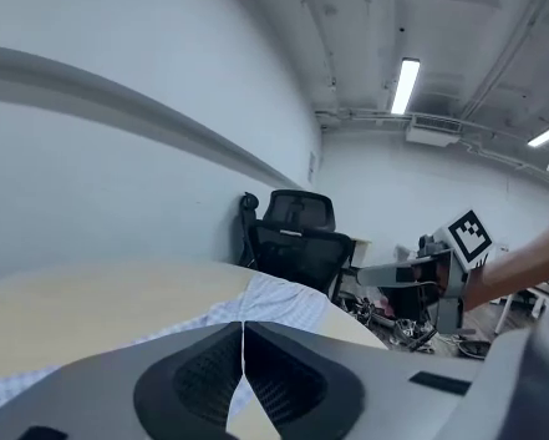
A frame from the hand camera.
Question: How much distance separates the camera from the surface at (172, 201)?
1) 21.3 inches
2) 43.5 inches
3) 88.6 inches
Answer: 2

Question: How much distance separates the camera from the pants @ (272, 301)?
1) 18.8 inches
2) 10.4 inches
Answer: 1

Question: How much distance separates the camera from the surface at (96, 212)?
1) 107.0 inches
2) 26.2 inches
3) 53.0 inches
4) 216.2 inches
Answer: 2

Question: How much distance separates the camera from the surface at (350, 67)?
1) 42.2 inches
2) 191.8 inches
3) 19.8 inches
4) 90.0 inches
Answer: 4

